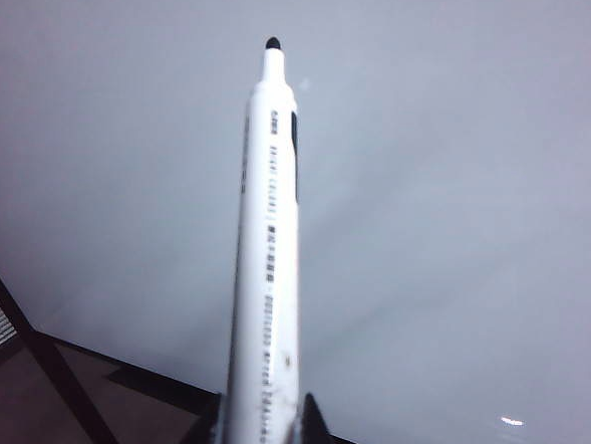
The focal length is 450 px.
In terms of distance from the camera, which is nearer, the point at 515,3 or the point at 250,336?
the point at 250,336

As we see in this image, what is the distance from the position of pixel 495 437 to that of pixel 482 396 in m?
0.055

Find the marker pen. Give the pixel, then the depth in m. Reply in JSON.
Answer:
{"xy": [267, 257], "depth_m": 0.099}

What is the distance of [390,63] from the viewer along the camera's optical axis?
0.281 meters

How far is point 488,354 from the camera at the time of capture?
373mm

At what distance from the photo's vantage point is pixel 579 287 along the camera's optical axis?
11.87 inches

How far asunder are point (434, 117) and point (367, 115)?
0.149 ft

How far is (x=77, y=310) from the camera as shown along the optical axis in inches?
31.39

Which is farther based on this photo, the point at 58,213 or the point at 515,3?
the point at 58,213

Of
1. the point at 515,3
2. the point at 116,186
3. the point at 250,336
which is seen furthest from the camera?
the point at 116,186

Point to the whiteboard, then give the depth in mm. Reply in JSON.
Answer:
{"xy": [463, 186], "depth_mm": 303}

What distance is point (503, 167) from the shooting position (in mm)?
282

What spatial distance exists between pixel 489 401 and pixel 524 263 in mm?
159

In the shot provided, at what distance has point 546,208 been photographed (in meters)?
0.283

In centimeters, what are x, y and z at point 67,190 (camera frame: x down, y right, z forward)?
(-4.1, -29.5, 60.2)

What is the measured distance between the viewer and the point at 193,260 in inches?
21.17

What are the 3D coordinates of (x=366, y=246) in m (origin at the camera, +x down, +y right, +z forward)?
(0.021, 0.060, 0.379)

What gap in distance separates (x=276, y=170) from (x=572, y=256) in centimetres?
26.1

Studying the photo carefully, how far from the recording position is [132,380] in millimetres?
751
